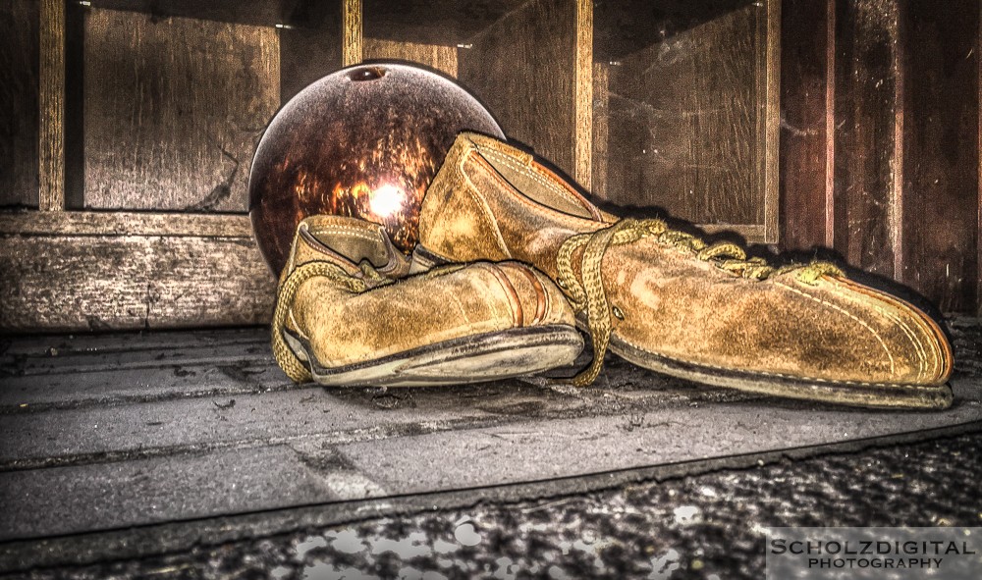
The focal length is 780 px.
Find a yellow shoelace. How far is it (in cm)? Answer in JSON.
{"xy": [634, 233], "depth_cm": 50.5}
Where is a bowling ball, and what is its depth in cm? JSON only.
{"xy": [358, 151], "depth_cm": 70.0}
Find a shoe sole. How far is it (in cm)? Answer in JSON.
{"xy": [792, 383], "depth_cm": 42.8}
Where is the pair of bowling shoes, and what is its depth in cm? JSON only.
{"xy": [592, 285], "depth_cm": 48.1}
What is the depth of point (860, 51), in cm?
102.5
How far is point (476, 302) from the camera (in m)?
0.432
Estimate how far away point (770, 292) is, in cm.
44.1
